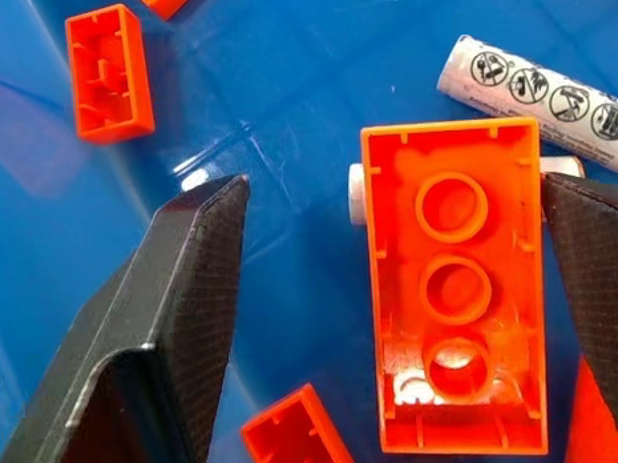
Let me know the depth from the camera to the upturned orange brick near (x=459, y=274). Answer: 4 inches
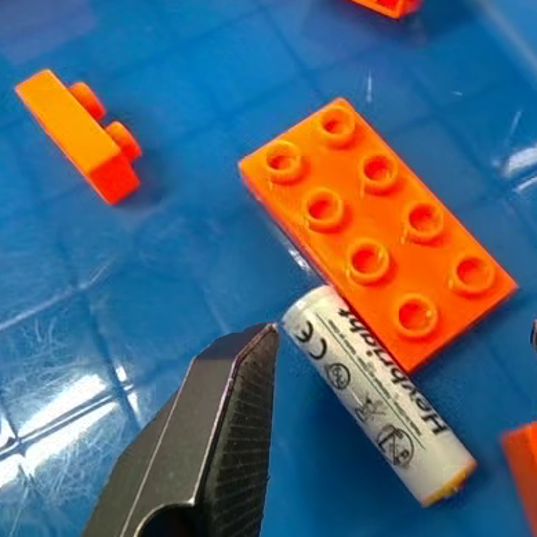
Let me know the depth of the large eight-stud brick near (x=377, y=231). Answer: 5 inches
